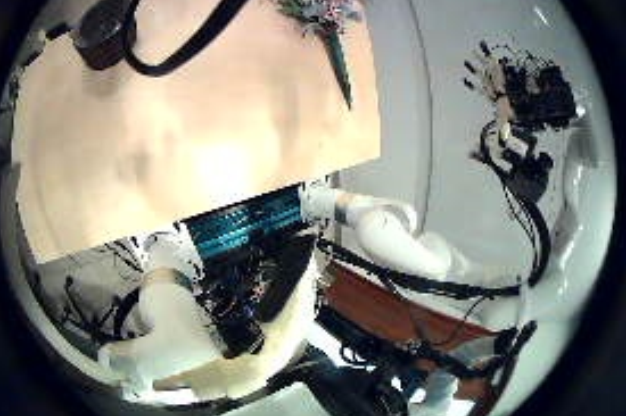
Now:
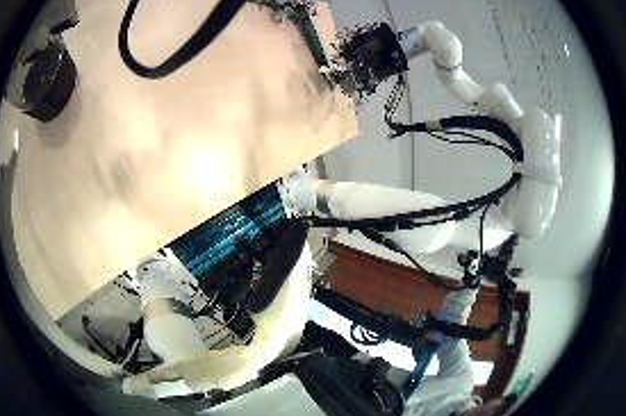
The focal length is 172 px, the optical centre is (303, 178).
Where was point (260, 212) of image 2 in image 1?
[277, 211]
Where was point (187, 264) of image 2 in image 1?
[198, 245]
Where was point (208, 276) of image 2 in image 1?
[214, 262]
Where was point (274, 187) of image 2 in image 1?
[294, 190]
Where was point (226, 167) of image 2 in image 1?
[257, 159]
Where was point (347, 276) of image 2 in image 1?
[343, 299]
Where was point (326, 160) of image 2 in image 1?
[342, 180]
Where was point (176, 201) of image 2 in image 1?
[204, 180]
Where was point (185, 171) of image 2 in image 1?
[219, 154]
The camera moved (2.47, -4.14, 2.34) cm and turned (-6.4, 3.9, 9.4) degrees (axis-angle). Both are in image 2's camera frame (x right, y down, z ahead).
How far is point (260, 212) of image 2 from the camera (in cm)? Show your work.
Match in image 1: (277, 211)
Lens distortion: small
Without the rotation = (277, 211) rotated by (6.4, -3.9, -9.4) degrees = (270, 196)
Disparity in y = 196 - 212 = -16 px
Pixels from centre = 196 - 178 = 18 px
Depth = (focal length * move down - pixels from centre * move ahead) / disparity = (172 * (-4.14) - 18 * 2.34) / (-16) = (-712.08 - 42.12) / (-16) = -754.2 / (-16) = 47.1 cm
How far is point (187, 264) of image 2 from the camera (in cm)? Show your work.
Match in image 1: (198, 245)
Lens distortion: too large to triangulate
Estimated depth ~ 34.4 cm
